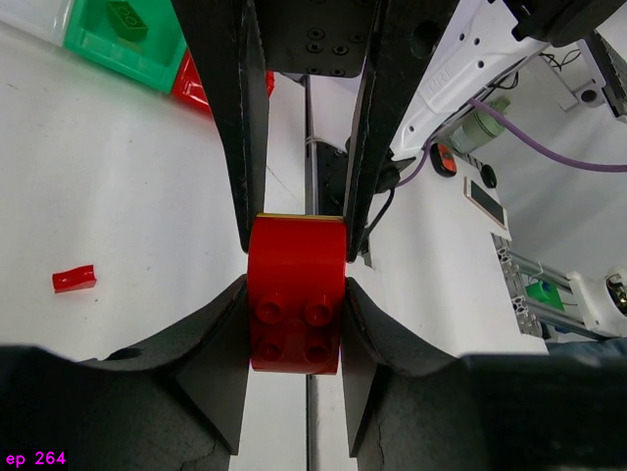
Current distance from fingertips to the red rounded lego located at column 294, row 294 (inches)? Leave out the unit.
0.9

